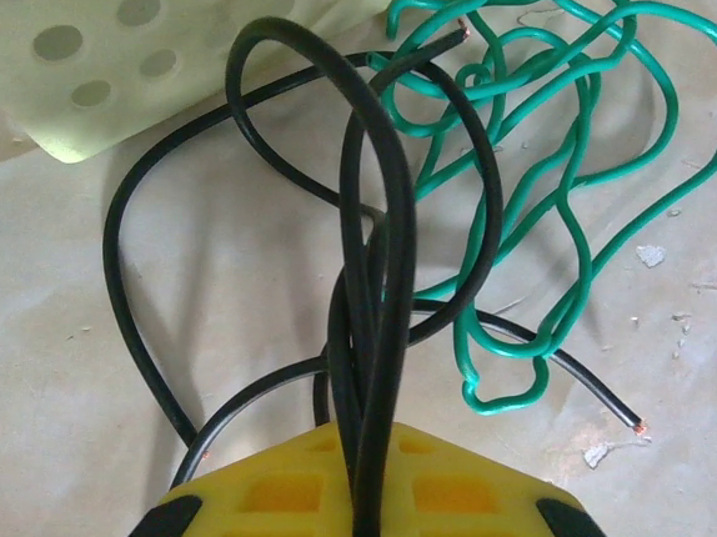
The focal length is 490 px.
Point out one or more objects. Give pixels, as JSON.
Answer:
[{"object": "looping black cable", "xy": [387, 190]}, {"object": "green cable", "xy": [572, 214]}]

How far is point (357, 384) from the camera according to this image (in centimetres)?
7.0

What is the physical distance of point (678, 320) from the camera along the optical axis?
0.128 metres

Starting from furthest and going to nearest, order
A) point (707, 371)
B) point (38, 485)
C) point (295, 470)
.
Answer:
point (707, 371) → point (38, 485) → point (295, 470)

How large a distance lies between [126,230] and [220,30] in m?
0.050

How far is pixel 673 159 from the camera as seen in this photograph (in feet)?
0.464

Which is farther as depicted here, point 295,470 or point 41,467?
point 41,467

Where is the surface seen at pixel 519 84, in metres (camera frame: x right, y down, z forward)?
(0.041, -0.047, 0.125)

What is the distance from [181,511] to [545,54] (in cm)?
14.0

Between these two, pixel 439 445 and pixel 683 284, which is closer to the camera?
pixel 439 445

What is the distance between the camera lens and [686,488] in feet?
0.383

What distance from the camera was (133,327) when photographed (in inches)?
4.30

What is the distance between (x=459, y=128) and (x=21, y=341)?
11.8 centimetres

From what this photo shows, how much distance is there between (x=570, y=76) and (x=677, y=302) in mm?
67

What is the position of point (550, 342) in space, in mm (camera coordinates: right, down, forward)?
(44, 17, 112)

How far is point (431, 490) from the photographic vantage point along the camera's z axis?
0.071 m

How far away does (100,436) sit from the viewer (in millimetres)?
104

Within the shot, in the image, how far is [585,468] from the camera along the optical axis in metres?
0.115
